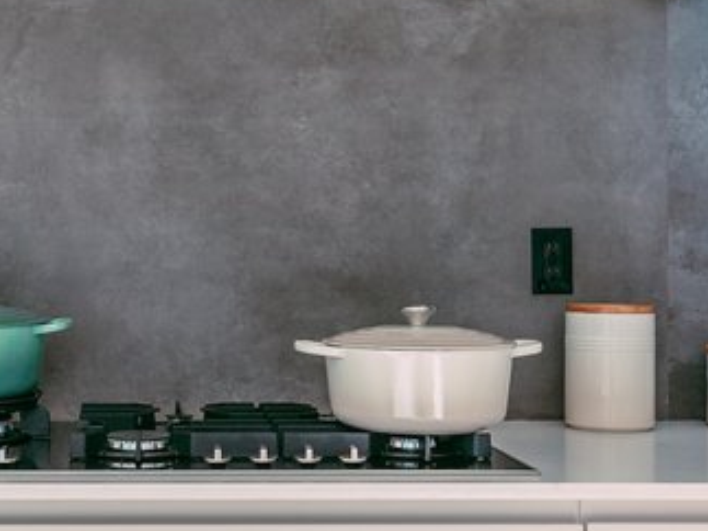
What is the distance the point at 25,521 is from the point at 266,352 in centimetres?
75

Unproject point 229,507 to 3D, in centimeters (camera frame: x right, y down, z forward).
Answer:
(-16, 30, 169)

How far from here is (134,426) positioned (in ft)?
6.28

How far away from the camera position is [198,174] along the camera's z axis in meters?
2.32

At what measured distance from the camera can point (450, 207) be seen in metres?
2.37

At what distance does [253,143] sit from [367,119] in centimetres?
20

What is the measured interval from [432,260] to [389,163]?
0.60ft

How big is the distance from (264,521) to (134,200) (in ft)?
2.59

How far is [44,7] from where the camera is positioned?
2.27 meters

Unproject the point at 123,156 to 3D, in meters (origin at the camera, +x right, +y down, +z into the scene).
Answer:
(-0.39, -0.19, 2.30)

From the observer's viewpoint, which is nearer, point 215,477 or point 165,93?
point 215,477

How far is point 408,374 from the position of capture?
1875mm

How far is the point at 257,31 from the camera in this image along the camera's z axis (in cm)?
232

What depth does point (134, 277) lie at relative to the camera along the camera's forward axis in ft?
7.55

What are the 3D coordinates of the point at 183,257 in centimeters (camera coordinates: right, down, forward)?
(-29, -1, 232)

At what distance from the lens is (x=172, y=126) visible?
2.31 m

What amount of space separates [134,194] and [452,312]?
1.91 feet

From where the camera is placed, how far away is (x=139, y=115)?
90.7 inches

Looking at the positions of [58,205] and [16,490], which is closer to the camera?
[16,490]

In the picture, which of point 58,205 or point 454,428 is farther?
point 58,205

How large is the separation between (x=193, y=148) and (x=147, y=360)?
0.37 metres
